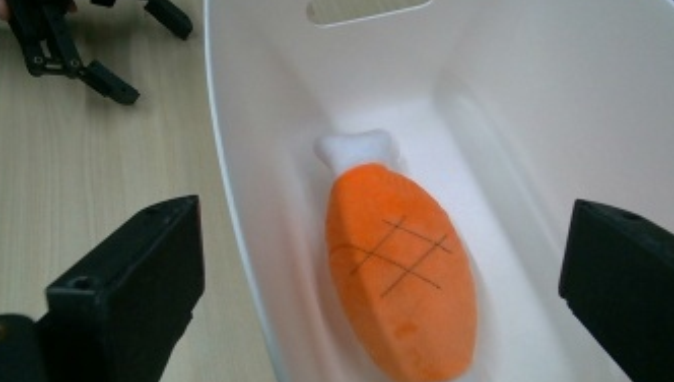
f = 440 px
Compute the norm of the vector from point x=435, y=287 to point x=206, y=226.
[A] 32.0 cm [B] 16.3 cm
[B] 16.3 cm
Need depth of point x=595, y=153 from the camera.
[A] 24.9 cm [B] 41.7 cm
[A] 24.9 cm
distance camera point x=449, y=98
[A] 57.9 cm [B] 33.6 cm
[B] 33.6 cm
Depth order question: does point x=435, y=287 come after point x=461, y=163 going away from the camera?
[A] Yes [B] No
[B] No
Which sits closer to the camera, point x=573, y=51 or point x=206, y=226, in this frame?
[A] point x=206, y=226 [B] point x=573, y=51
[B] point x=573, y=51
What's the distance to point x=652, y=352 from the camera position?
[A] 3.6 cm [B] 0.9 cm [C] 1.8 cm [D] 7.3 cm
[D] 7.3 cm
